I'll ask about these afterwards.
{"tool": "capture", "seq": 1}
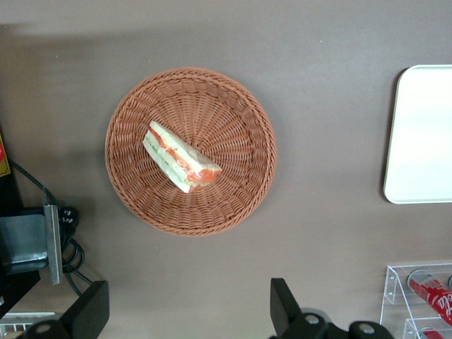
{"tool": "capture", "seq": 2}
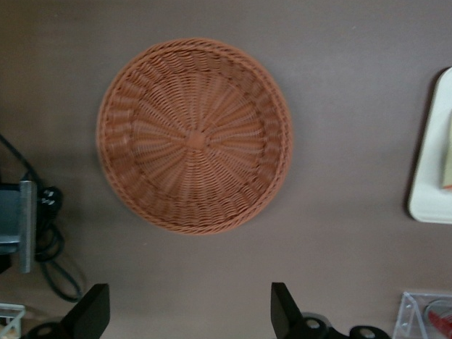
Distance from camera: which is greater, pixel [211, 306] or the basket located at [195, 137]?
pixel [211, 306]
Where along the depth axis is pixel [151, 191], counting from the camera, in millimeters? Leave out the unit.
472
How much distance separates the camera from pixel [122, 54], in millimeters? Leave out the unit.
449
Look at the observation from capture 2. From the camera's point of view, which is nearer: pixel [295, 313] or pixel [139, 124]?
pixel [295, 313]
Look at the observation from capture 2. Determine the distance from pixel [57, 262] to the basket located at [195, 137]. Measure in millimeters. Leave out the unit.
354
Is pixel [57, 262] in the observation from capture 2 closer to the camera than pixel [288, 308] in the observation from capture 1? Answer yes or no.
No.
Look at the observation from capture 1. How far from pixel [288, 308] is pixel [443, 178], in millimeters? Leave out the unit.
611
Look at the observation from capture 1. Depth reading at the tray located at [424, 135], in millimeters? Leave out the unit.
540
